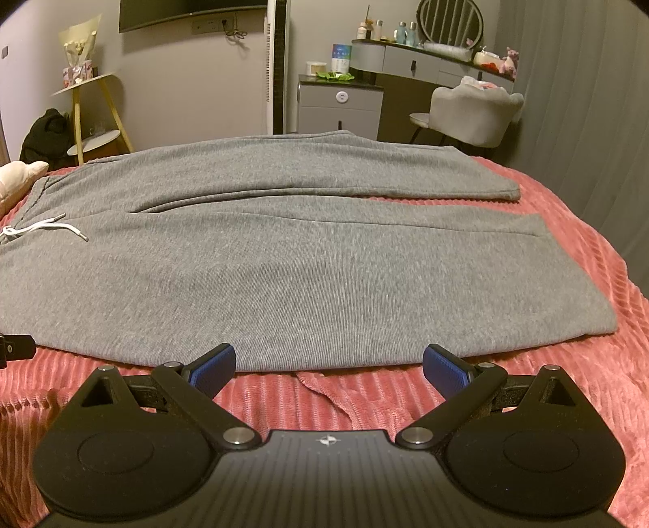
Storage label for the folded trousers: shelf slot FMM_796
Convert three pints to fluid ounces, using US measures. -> Three US pints is 48 US fluid ounces.
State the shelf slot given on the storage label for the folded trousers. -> FMM_796
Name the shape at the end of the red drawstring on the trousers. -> The drawstring is white, not red
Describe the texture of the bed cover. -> Ribbed, with raised stripes
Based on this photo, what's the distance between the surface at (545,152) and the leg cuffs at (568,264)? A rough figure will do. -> around 1212 mm
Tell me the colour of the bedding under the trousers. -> The bedding is a coral pink.
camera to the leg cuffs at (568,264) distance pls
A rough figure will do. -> around 327 mm
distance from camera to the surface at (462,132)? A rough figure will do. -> around 1213 mm
